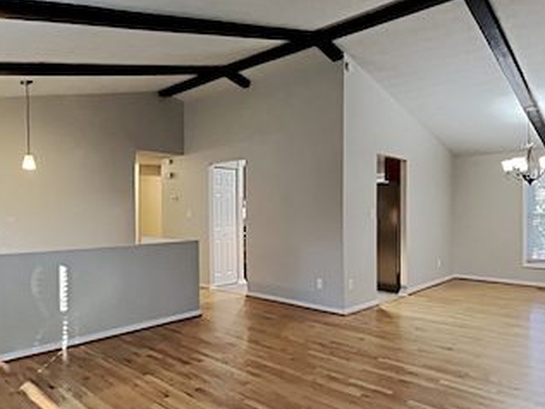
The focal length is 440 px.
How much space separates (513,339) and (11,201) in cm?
594

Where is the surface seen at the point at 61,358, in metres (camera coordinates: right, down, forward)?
(-1.87, 1.37, 3.90)

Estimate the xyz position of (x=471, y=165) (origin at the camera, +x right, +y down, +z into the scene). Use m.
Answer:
(3.61, -0.69, 7.87)

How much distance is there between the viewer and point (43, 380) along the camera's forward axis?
340cm

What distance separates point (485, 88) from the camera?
544 cm

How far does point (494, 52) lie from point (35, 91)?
5283 millimetres

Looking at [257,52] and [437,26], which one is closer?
[437,26]

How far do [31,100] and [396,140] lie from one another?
4867mm

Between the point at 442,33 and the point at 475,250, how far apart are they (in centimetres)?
463

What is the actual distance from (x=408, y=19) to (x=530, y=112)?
8.72ft

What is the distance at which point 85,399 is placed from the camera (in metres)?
3.05

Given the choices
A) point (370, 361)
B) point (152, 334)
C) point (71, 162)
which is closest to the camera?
point (370, 361)

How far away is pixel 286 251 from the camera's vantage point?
19.4 ft

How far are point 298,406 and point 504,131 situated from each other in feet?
18.5

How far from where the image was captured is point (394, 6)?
4081mm

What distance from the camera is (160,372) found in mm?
3536

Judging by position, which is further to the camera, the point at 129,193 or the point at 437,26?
the point at 129,193

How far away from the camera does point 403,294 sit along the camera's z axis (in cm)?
650

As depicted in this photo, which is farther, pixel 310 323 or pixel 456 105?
pixel 456 105

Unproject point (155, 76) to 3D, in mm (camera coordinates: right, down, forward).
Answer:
(-1443, -1582, 5523)

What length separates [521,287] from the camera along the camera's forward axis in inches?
276

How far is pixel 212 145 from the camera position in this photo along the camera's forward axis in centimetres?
688

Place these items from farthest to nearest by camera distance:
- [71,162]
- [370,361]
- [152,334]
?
[71,162], [152,334], [370,361]
